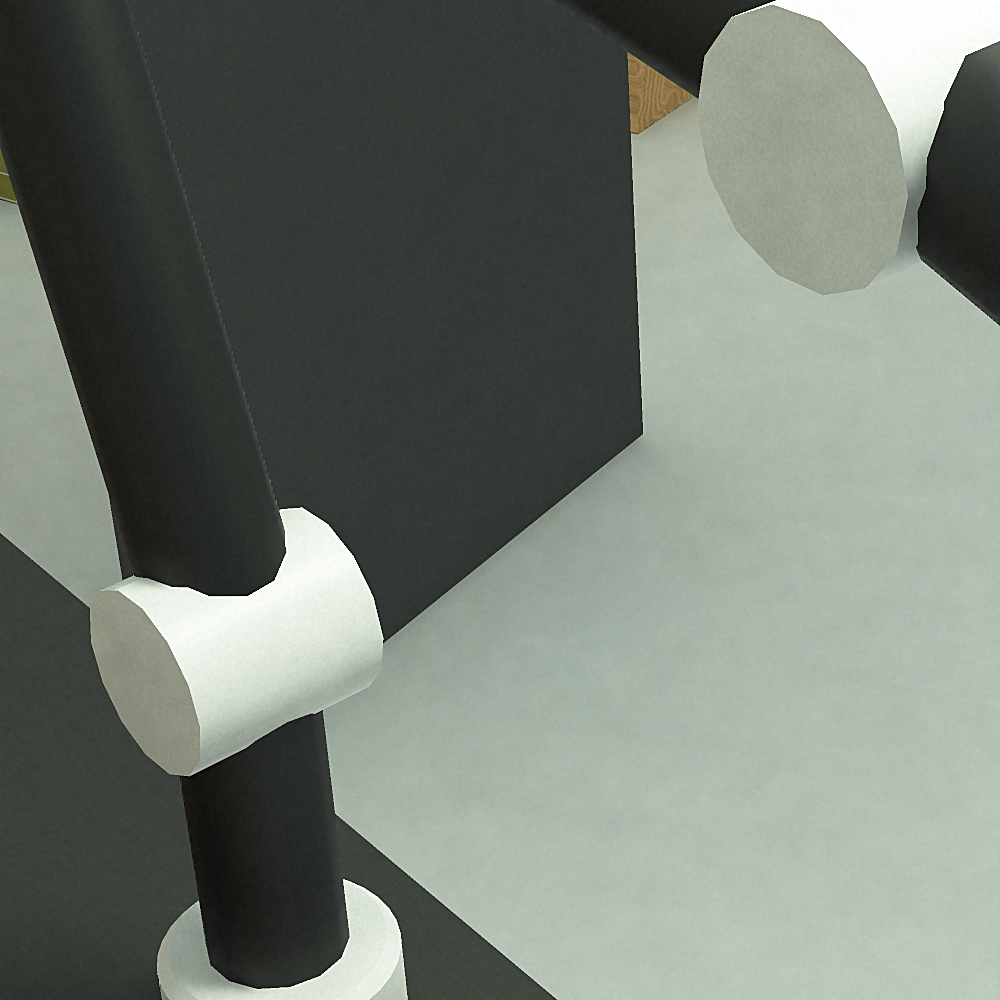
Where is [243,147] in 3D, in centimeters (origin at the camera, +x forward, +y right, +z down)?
(183.1, -17.2, -23.7)

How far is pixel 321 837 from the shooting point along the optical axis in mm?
775

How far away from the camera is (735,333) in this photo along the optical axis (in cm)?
253.7

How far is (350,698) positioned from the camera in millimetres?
2077

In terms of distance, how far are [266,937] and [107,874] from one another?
131mm

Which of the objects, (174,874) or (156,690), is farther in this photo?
(174,874)

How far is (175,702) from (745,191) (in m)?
0.271

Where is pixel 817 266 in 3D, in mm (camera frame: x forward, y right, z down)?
(509, 59, -44)

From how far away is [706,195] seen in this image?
279.5cm

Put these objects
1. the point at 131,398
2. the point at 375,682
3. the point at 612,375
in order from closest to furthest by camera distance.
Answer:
1. the point at 131,398
2. the point at 375,682
3. the point at 612,375

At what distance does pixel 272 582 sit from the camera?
0.733 metres

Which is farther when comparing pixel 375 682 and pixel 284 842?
pixel 375 682

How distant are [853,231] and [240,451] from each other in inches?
10.49

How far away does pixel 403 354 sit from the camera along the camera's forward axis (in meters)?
2.049

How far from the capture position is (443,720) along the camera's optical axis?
2045mm

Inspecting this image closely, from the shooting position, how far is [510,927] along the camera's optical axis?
6.029 ft

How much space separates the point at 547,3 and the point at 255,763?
1413 millimetres

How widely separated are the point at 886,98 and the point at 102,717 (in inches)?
21.92

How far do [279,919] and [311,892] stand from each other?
0.012 m

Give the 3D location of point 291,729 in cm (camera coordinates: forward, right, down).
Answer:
(74.9, -5.7, 6.3)

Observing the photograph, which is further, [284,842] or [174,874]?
[174,874]

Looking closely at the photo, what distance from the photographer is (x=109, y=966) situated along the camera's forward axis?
85.7 centimetres

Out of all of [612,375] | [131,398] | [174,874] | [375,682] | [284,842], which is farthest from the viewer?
[612,375]
